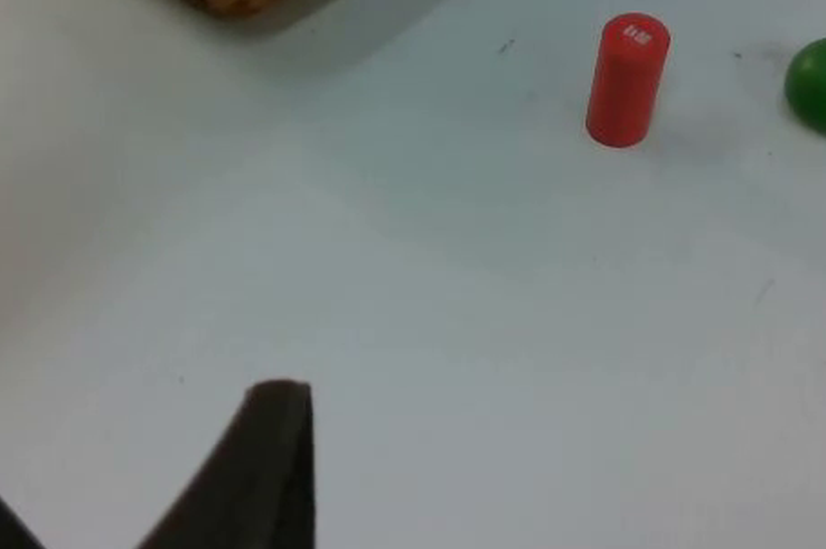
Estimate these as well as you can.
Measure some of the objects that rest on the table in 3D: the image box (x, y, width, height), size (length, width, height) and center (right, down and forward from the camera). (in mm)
red cylinder: [586, 13, 85, 135]; [28, 26, 59]; [94, -83, 488] mm

